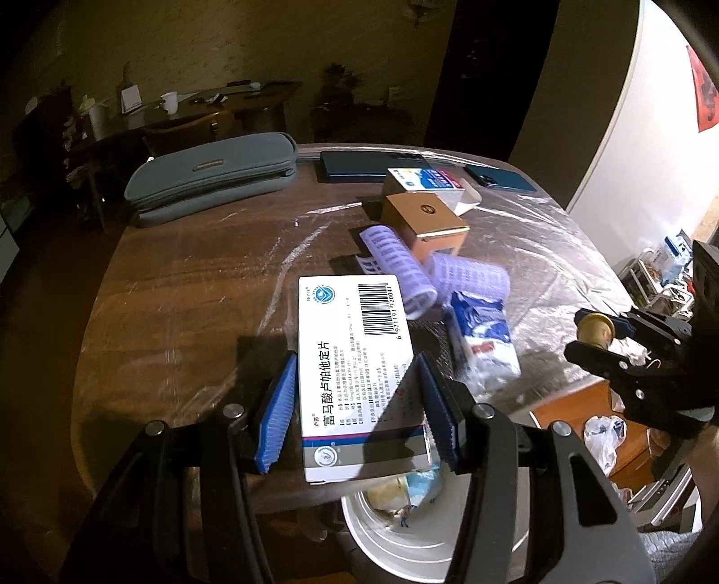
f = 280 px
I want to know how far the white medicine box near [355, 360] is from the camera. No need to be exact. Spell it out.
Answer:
eleven centimetres
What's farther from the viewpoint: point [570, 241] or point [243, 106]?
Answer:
point [243, 106]
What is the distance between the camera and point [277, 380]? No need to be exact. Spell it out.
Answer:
nine centimetres
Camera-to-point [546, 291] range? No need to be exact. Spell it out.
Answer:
twenty-five centimetres
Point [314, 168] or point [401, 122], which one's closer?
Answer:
point [314, 168]
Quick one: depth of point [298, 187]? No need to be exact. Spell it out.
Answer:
thirty centimetres
